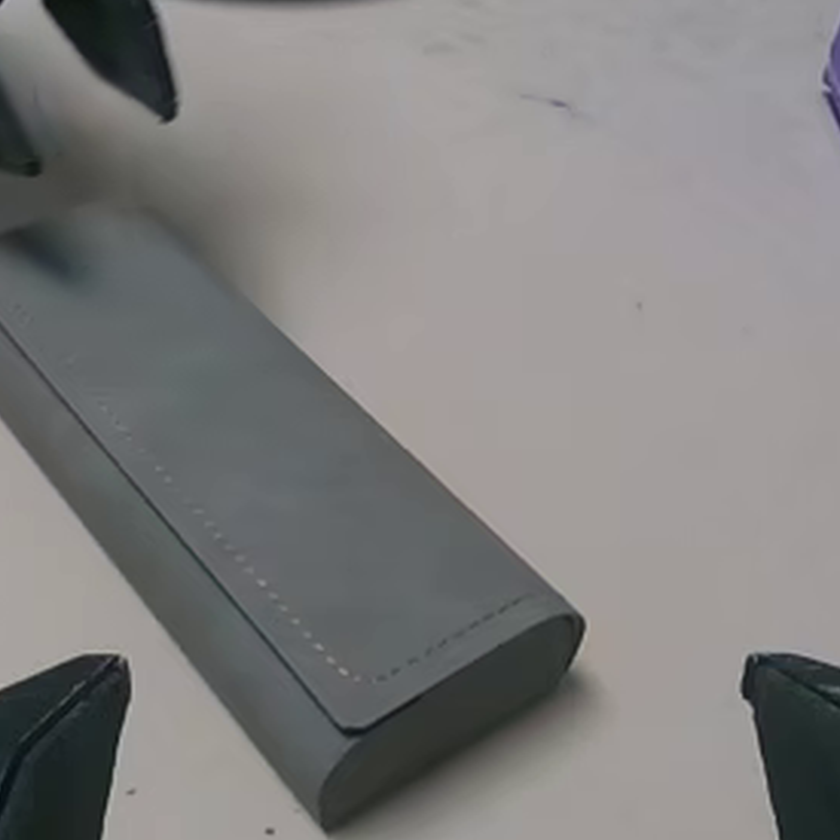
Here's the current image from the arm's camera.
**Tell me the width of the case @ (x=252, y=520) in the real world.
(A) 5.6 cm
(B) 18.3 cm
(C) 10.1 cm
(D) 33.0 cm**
(A) 5.6 cm

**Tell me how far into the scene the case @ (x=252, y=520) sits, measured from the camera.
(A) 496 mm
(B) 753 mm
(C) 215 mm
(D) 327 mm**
(C) 215 mm

